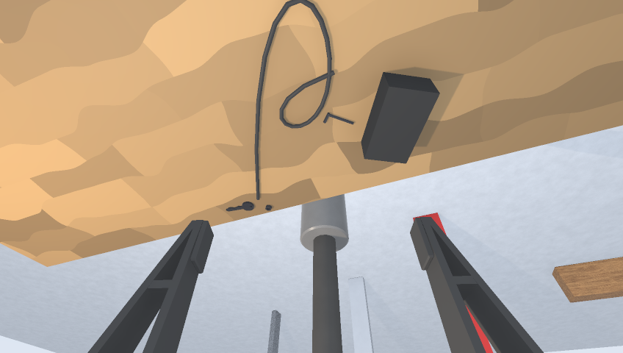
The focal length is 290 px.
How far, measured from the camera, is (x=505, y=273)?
2161 millimetres

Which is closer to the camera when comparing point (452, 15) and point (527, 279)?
point (452, 15)

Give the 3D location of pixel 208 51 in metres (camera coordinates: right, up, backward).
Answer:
(-0.113, 0.137, -0.313)

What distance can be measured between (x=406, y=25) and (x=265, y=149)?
230 mm

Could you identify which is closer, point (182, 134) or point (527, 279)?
point (182, 134)

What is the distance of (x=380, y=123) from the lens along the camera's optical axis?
13.03 inches

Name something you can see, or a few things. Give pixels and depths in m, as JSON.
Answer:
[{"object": "block", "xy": [397, 117], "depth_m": 0.325}, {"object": "hex key", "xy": [336, 118], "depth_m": 0.365}]

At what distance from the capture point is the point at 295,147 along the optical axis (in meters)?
0.402

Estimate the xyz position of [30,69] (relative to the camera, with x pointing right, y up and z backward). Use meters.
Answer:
(-0.324, 0.123, -0.329)

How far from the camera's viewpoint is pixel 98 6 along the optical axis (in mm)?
284

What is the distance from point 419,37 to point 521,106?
6.57 inches

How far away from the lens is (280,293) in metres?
2.435

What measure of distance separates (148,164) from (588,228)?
7.880 feet

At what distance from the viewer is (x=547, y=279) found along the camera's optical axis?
2.225 m

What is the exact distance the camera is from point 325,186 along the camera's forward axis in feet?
1.494

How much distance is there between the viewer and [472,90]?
34.1 cm

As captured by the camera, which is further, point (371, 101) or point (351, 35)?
point (371, 101)

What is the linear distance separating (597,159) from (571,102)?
150.1 centimetres
